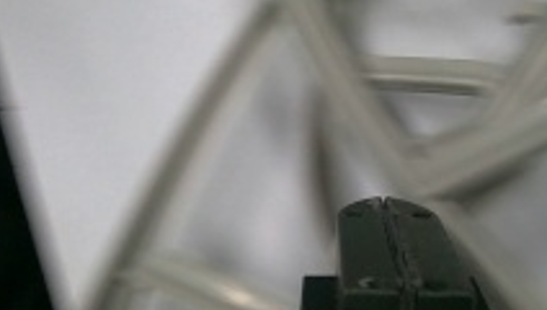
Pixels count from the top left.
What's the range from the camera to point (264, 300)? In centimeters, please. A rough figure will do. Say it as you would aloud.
Sixteen centimetres.
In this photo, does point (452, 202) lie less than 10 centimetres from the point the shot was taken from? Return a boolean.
False
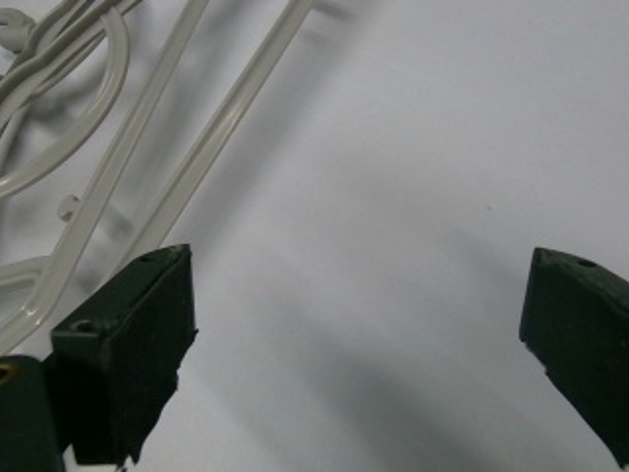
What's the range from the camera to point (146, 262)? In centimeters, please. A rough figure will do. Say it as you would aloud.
Eight centimetres.
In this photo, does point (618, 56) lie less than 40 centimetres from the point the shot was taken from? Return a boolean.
True
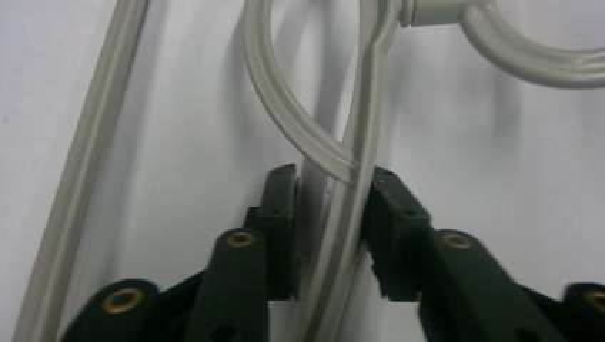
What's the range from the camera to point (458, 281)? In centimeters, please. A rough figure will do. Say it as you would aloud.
Six centimetres.
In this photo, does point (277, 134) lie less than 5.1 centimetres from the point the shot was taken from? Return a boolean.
False
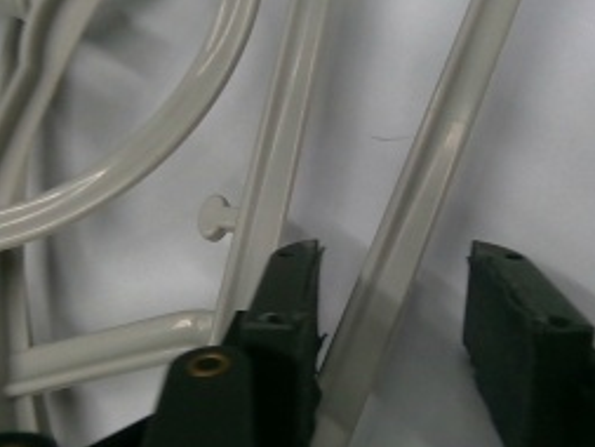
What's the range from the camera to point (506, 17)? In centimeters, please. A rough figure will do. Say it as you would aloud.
Eleven centimetres.
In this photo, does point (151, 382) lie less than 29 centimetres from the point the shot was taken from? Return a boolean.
True
